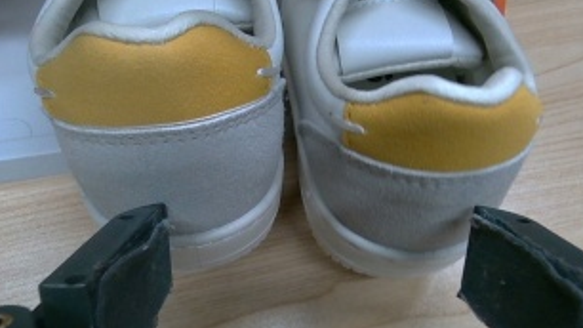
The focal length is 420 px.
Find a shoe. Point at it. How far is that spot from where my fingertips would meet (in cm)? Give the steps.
Where the fingertips would meet: at (313, 233), depth ~ 11.4 cm
Shoe: at (416, 107), depth ~ 7.6 cm
Ahead = object depth - fingertip depth = 7.6 - 11.4 = -3.8 cm
Right of the fingertips ~ 1.6 cm
Down from the fingertips ~ -2.6 cm
Straight-line distance = sqrt(ahead**2 + right**2 + down**2) = sqrt((-3.8)**2 + 1.6**2 + (-2.6)**2) = 4.9 cm
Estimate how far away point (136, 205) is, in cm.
9.3
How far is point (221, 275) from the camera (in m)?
0.143
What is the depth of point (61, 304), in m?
0.062
